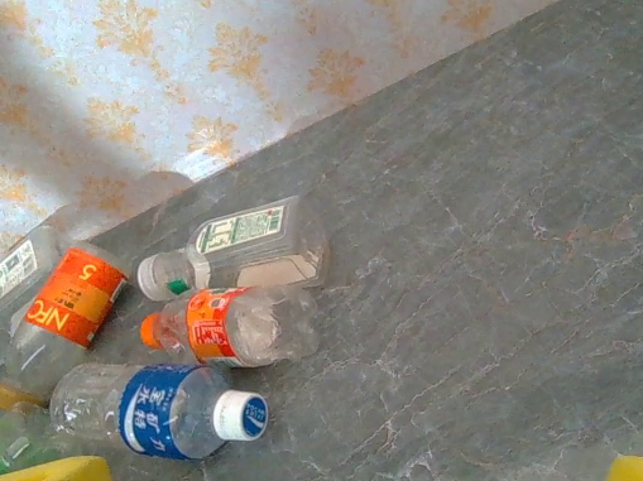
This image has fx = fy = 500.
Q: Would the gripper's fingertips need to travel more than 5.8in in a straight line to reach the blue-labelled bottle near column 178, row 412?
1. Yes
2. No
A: 1. Yes
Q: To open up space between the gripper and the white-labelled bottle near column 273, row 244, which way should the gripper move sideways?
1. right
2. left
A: 1. right
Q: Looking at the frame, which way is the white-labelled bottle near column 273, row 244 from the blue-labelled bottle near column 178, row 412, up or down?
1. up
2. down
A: 1. up
